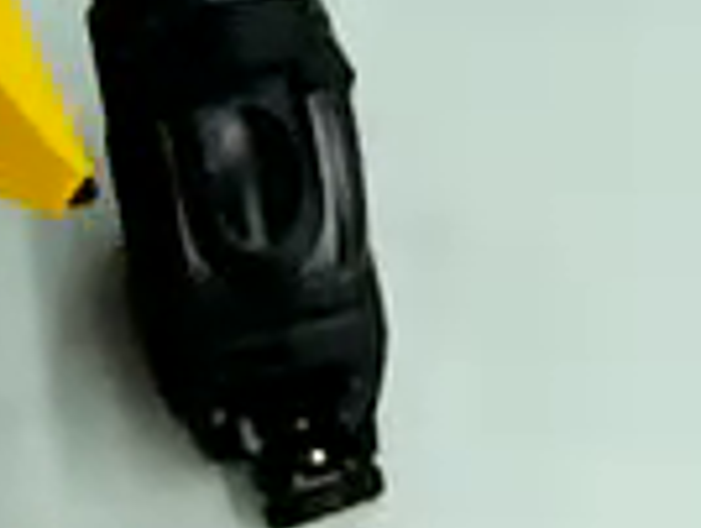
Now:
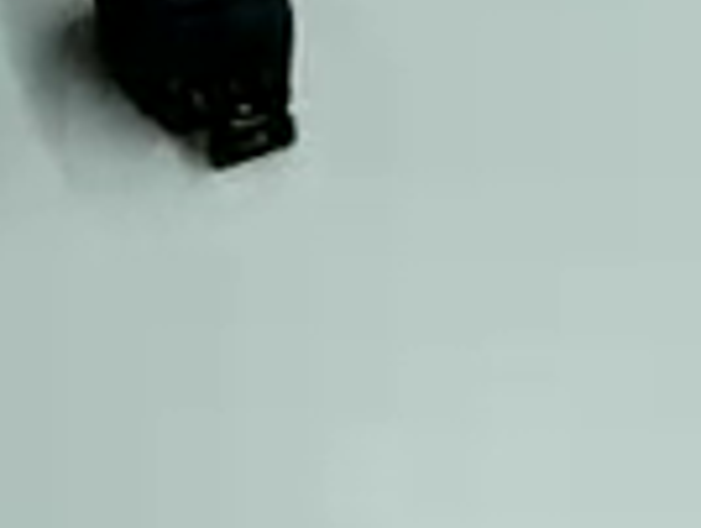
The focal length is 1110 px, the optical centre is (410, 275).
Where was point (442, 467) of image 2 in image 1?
out of view
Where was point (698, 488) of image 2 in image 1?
out of view
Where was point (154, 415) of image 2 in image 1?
out of view
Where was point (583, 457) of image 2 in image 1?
out of view
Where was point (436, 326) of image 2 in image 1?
out of view
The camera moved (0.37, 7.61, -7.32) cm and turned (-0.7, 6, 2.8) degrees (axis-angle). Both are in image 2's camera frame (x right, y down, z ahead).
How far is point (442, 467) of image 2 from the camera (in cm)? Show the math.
In image 1: out of view, so can't triangulate
Depth ≈ 21.8 cm
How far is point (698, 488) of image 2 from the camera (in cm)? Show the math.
In image 1: out of view, so can't triangulate
Depth ≈ 21.5 cm
